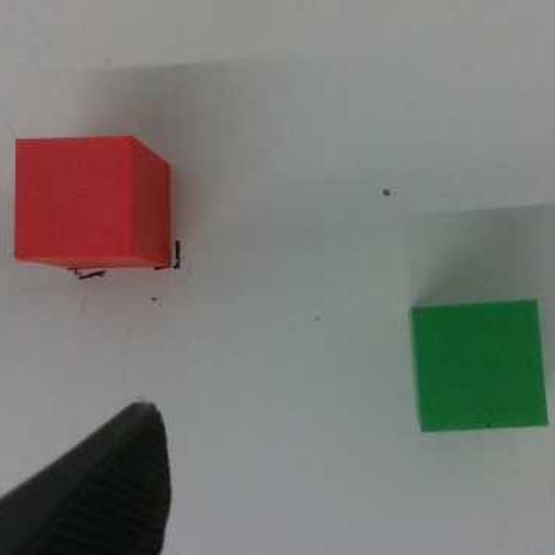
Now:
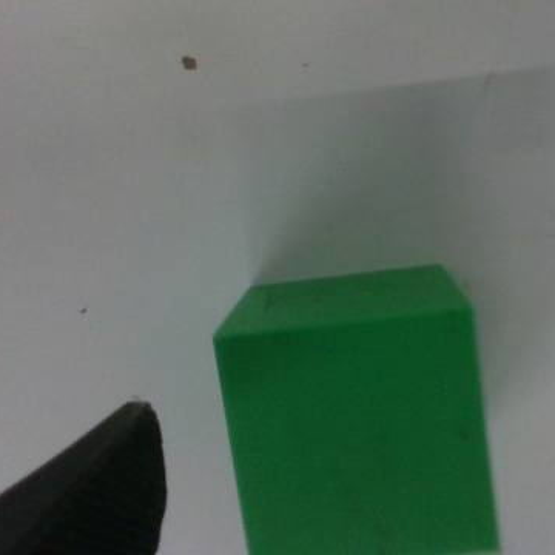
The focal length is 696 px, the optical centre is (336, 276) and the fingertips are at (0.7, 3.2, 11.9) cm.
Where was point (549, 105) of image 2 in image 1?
out of view
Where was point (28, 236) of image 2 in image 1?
[292, 277]
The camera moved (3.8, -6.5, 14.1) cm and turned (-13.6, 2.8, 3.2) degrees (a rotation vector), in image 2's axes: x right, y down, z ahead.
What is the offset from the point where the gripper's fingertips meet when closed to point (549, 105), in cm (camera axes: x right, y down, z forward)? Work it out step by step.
Match in image 1: out of view, so can't triangulate
Estimated depth ≈ 16.7 cm
Right of the camera = (x - centre x) * depth / focal length = (549 - 336) * 16.7 / 696 = 5.1 cm
Down from the camera = (y - centre y) * depth / focal length = (105 - 276) * 16.7 / 696 = -4.1 cm
From the fingertips = (right, down, depth) - fingertips = (5.1, -4.1, 16.7) - (0.7, 3.2, 11.9) = (4.4, -7.3, 4.8) cm
Between the fingers? no
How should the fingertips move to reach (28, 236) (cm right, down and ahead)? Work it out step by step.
Match in image 1: (292, 277)
Lens distortion: small
Corrected for the turn = (292, 277) rotated by (13.6, -2.8, -3.2) degrees = (251, 112)
Disparity in x = 251 - 28 = 223 px
Pixels from centre = 251 - 336 = -85 px
Depth = (focal length * move right - pixels from centre * move ahead) / disparity = (696 * 3.8 - (-85) * 14.1) / 223 = (2644.8 - (-1198.5)) / 223 = 3843.3 / 223 = 17.2 cm
Right of the camera = (x - centre x) * depth / focal length = (28 - 336) * 17.2 / 696 = -7.6 cm
Down from the camera = (y - centre y) * depth / focal length = (236 - 276) * 17.2 / 696 = -1.0 cm
From the fingertips = (right, down, depth) - fingertips = (-7.6, -1.0, 17.2) - (0.7, 3.2, 11.9) = (-8.3, -4.2, 5.3) cm
Between the fingers? no
